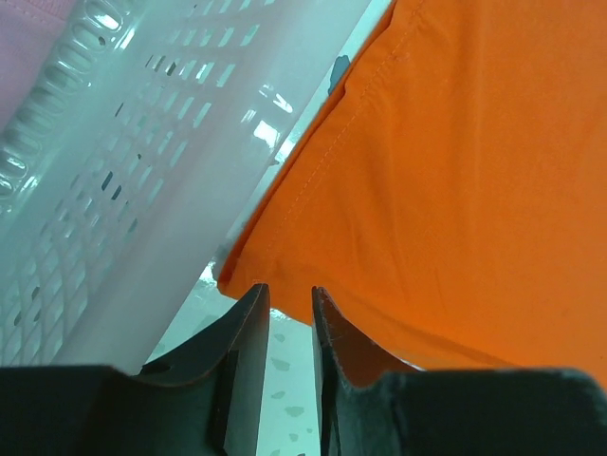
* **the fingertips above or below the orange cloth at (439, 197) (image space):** below
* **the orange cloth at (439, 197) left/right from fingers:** 8.9 cm right
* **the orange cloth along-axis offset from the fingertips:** 8.7 cm
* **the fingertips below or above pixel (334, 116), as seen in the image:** below
